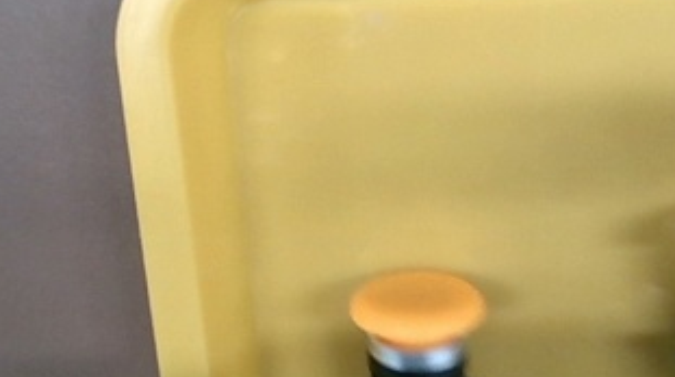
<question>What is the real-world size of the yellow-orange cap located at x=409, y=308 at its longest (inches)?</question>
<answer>approximately 1.5 in</answer>
